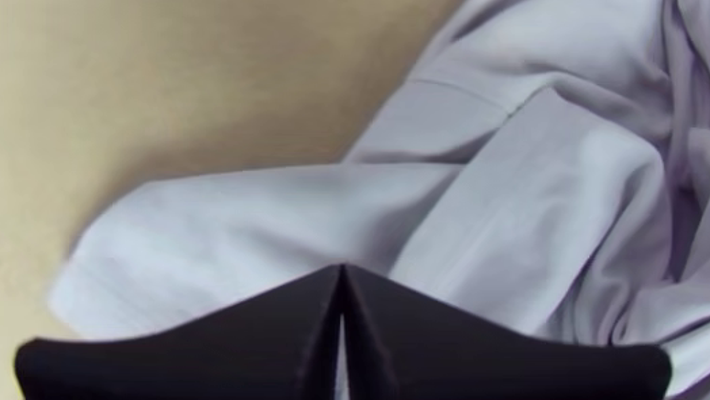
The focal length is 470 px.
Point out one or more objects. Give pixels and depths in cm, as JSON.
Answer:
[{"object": "t-shirt", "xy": [550, 174], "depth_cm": 13.4}]

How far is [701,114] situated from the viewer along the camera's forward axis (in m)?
0.168

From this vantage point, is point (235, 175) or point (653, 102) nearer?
point (235, 175)

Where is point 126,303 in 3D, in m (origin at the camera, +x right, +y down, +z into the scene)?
(-0.073, 0.035, 0.137)

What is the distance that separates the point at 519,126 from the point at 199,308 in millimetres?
116

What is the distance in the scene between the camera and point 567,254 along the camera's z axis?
0.131 metres

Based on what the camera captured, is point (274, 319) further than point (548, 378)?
Yes

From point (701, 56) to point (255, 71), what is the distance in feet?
0.654

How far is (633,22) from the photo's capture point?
0.170m

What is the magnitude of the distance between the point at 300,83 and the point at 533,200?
0.299ft

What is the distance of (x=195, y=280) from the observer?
14.1cm

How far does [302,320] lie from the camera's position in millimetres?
69

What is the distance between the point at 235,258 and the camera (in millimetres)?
143

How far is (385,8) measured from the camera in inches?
6.89

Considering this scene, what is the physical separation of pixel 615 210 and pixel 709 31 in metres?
0.120

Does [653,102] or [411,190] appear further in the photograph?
[653,102]

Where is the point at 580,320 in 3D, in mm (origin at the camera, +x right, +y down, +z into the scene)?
(72, 40, 135)

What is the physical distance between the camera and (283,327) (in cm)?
6.5
